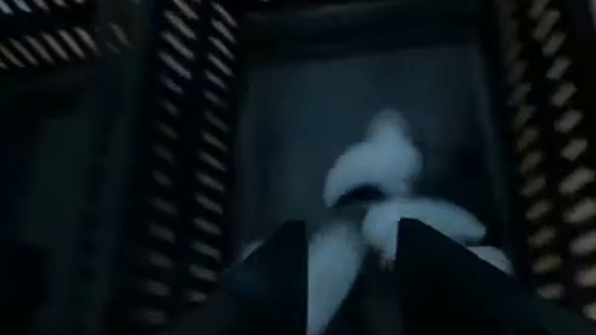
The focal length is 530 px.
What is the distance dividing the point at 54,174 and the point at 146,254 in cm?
8.4

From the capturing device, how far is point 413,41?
178 mm

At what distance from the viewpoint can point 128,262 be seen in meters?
0.119

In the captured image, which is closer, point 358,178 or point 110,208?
point 110,208

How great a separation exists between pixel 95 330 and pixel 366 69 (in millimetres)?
115

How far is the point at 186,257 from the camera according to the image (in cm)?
14.4

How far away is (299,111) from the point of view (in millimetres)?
178

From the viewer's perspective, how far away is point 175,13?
5.96 inches

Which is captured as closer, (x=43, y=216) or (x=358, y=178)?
(x=358, y=178)

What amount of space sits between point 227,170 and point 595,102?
4.09 inches

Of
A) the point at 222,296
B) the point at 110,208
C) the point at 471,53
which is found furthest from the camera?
the point at 471,53

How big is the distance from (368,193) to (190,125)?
5.6 centimetres

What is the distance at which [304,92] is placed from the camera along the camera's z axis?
0.592 feet

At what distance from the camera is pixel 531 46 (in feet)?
0.468

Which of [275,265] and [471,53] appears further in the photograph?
[471,53]

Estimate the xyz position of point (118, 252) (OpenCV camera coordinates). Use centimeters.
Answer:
(-3.9, 1.8, 11.6)

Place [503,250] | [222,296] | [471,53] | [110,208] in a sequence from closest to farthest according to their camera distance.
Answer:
1. [222,296]
2. [110,208]
3. [503,250]
4. [471,53]

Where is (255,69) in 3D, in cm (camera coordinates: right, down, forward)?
(-1.5, -3.4, 18.7)

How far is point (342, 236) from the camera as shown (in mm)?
153

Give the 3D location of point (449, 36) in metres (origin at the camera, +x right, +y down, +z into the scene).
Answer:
(0.050, -0.043, 0.176)

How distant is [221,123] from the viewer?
6.70 inches

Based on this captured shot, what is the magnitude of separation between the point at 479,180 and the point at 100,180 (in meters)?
0.104

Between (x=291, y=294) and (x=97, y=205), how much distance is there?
6.3 centimetres
